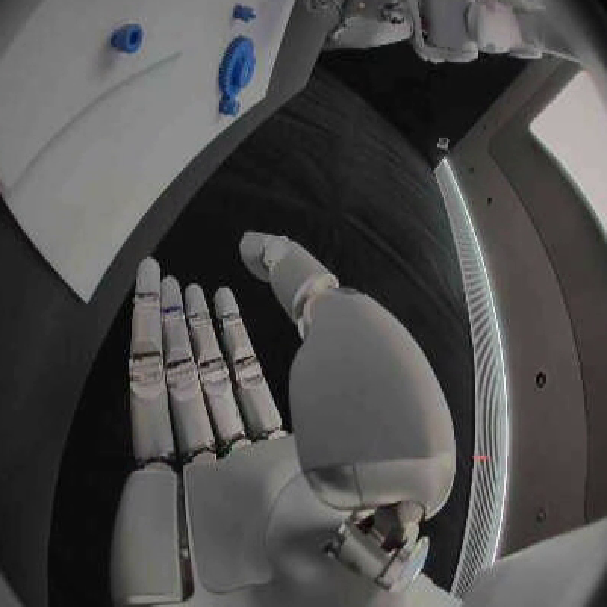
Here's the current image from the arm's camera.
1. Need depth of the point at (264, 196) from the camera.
827 millimetres.
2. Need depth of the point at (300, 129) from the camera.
1120 millimetres.
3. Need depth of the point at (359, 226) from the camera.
1040 millimetres.
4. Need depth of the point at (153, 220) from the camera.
200 millimetres.
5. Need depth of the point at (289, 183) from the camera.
915 millimetres.
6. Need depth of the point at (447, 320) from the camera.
1212 millimetres.
